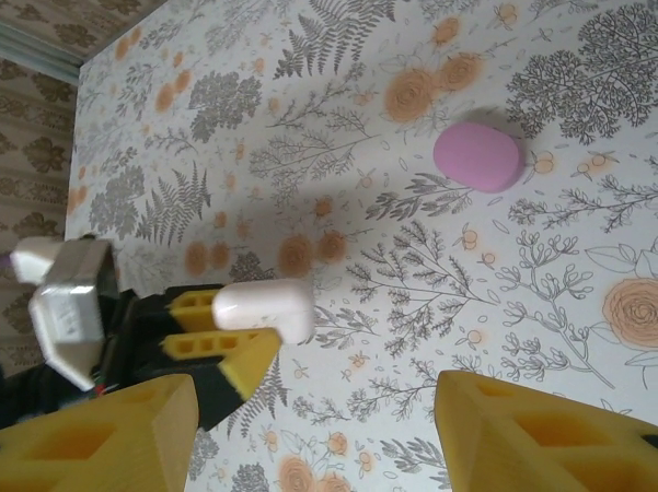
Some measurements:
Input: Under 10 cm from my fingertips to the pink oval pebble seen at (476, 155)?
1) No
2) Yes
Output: 1
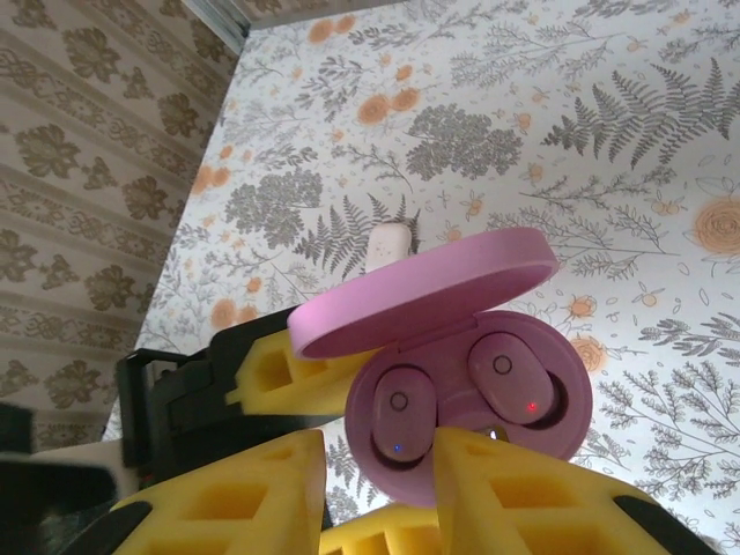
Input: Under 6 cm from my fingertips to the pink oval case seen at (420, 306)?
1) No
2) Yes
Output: 2
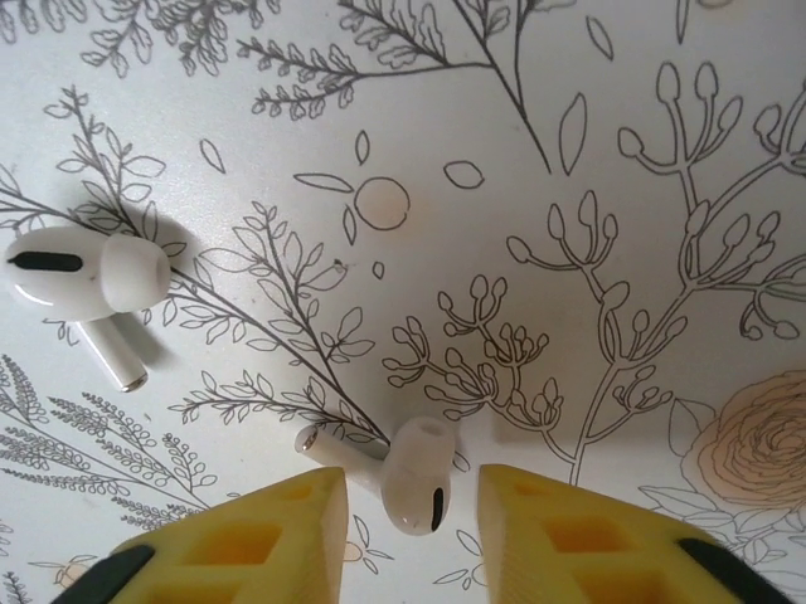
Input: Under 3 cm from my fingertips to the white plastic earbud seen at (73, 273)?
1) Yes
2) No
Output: 2
